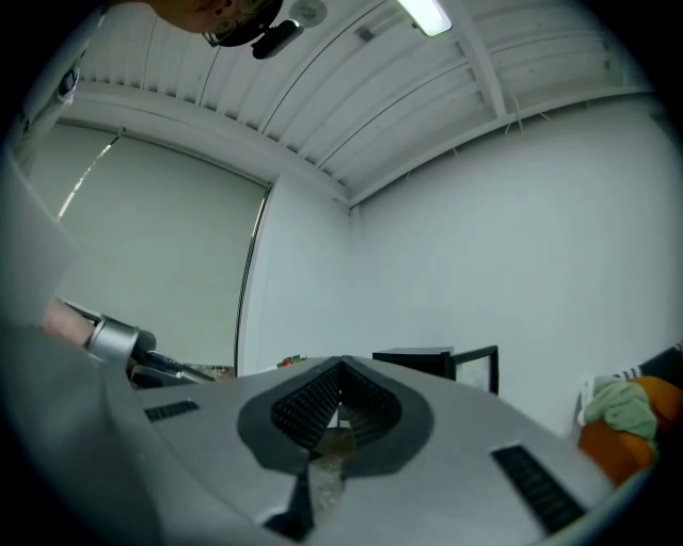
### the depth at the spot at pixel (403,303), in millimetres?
1330 millimetres

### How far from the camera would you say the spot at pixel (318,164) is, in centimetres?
164.3 centimetres

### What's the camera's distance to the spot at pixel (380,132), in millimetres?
1274 millimetres

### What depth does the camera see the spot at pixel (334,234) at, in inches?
68.6 inches

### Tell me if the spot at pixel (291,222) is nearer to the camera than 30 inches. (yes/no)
No

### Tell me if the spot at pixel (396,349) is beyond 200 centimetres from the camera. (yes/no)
No

